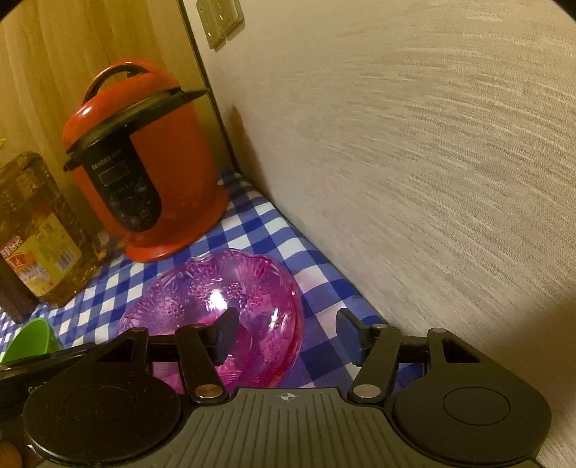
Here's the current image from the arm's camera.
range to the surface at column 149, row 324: 0.224 m
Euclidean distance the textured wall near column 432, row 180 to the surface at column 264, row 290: 0.155 m
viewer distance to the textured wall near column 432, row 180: 0.104 m
